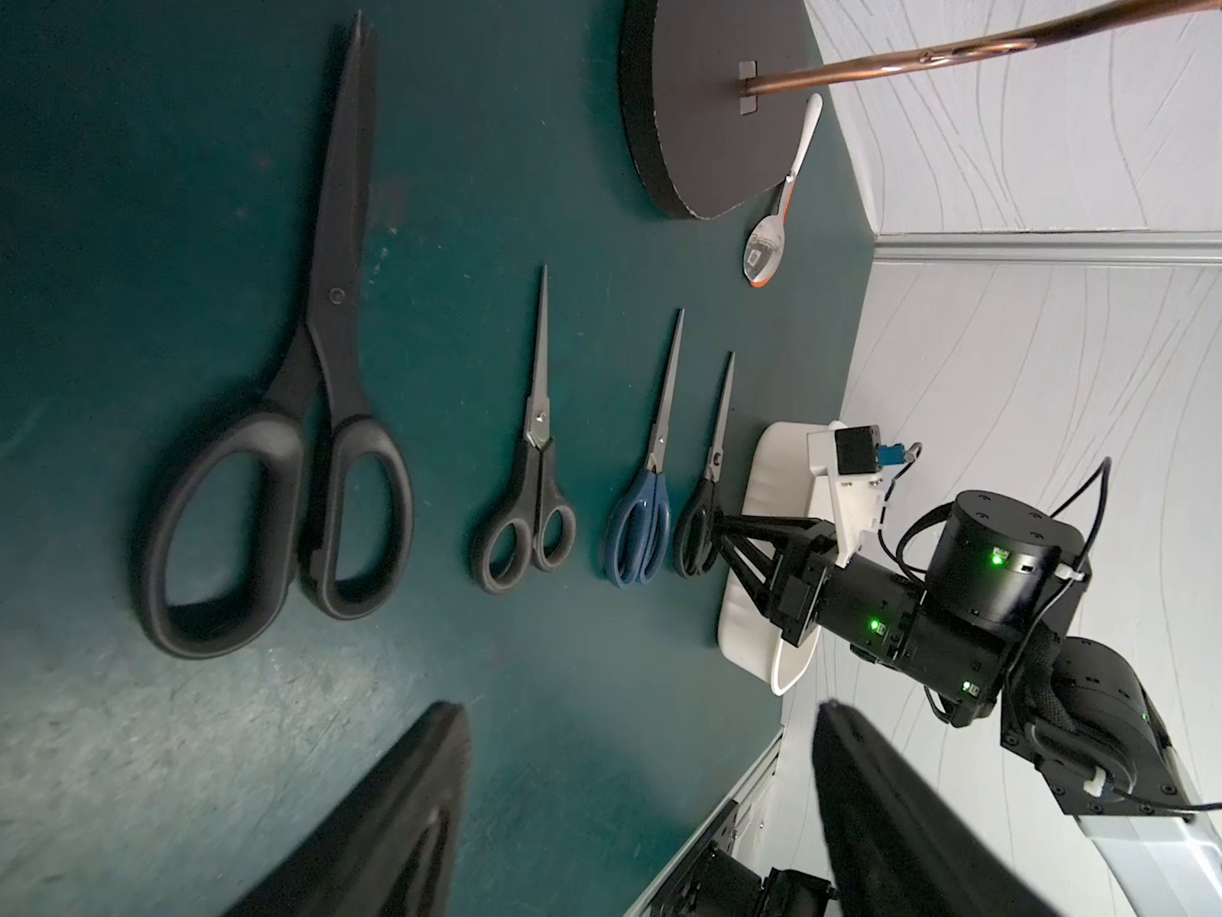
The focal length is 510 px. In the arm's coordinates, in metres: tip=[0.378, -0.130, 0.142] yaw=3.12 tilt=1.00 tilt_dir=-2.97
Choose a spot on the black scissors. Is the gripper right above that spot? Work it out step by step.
Black scissors: at (201, 632)
Going straight down, the gripper lands at: (312, 547)
Gap right in the image ≈ -0.030 m
Gap up in the image ≈ -0.013 m
Image right, in the arm's axes = (cos(yaw), sin(yaw)) = (cos(3.12), sin(3.12)) = (-1.000, 0.022)
Image up, in the arm's axes = (-sin(yaw), cos(yaw)) = (-0.022, -1.000)
Move = gap right · image right + gap up · image up = -0.030 · (-1.000, 0.022) + (-0.013) · (-0.022, -1.000) = (0.030, 0.012) m
Target = tip + move = (0.378, -0.130) + (0.030, 0.012) = (0.408, -0.118) m
Length of the move = √(0.030² + 0.012²) = 0.032 m
Lined up (within 0.02 m)? 0.032 ≥ 0.02, so no
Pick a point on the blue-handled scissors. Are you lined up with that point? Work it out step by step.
Blue-handled scissors: at (638, 533)
Going straight down, the gripper lands at: (312, 547)
Gap right in the image ≈ 0.179 m
Gap up in the image ≈ -0.070 m (measured parallel to the ground, though from here the point appears above the landing spot)
Image right, in the arm's axes = (cos(yaw), sin(yaw)) = (cos(3.12), sin(3.12)) = (-1.000, 0.022)
Image up, in the arm's axes = (-sin(yaw), cos(yaw)) = (-0.022, -1.000)
Move = gap right · image right + gap up · image up = 0.179 · (-1.000, 0.022) + (-0.070) · (-0.022, -1.000) = (-0.177, 0.074) m
Target = tip + move = (0.378, -0.130) + (-0.177, 0.074) = (0.201, -0.056) m
Length of the move = √((-0.177)² + 0.074²) = 0.192 m
Lined up (within 0.02 m)? 0.192 ≥ 0.02, so no
